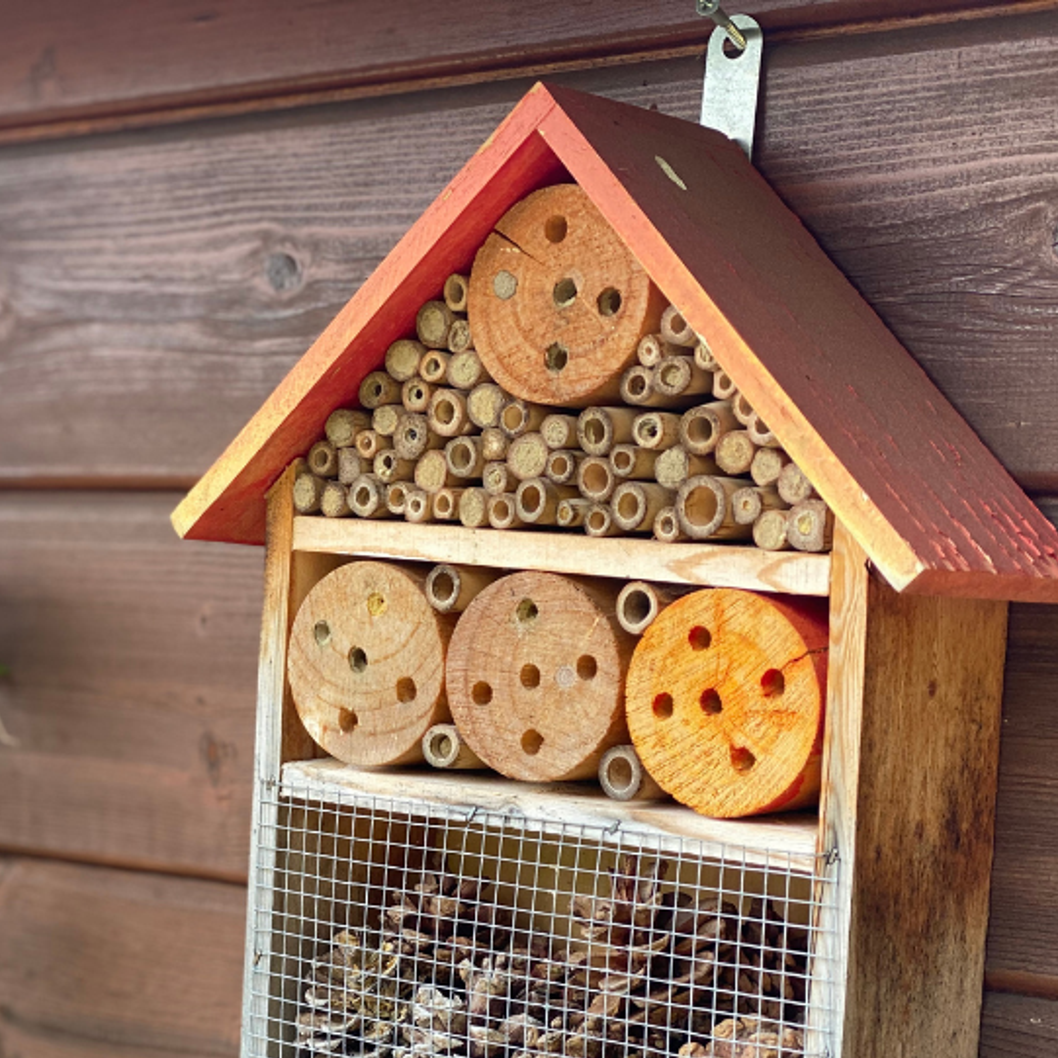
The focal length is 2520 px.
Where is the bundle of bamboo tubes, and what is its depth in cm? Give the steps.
Position in the image: (560, 452)
Opposite edges: (329, 425), (802, 472)
Span in pixels = sqrt((802 - 329)**2 + (472 - 425)**2) = 475 px
True span ~ 14.3 cm
Depth = focal length * true span / span in pixels = 2520 * 14.3 / 475 = 75.9 cm
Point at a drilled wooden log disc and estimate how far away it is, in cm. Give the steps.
Position in the image: (732, 701)
Opposite edges: (730, 816), (734, 589)
Span in pixels = sqrt((734 - 730)**2 + (816 - 589)**2) = 227 px
True span ~ 6.5 cm
Depth = focal length * true span / span in pixels = 2520 * 6.5 / 227 = 72.2 cm
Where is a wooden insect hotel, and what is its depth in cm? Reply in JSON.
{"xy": [628, 697], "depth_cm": 74.0}
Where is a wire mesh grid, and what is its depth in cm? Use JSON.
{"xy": [542, 1000], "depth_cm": 78.7}
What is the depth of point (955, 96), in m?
0.789
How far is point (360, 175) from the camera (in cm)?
92.2
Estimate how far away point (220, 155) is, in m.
0.966
